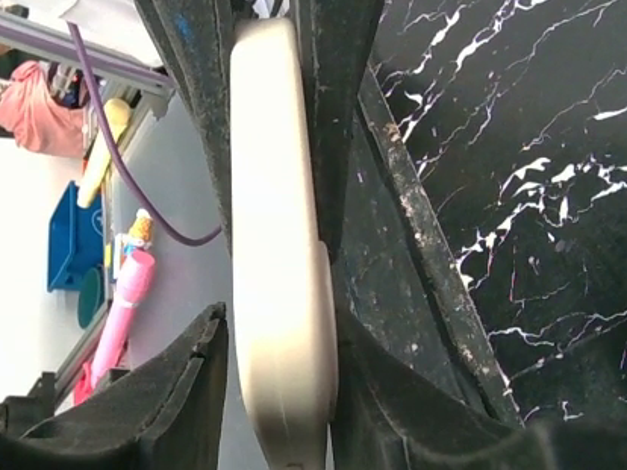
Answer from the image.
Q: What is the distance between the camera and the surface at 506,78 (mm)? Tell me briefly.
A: 383 millimetres from the camera.
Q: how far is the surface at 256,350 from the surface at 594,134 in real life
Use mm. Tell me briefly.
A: Just about 306 millimetres.
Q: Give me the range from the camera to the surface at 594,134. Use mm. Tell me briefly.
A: 329 millimetres.
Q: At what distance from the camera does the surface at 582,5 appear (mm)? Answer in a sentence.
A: I'd say 350 millimetres.
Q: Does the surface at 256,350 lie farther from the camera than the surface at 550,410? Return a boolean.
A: False
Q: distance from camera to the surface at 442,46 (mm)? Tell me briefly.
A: Estimated at 435 millimetres.
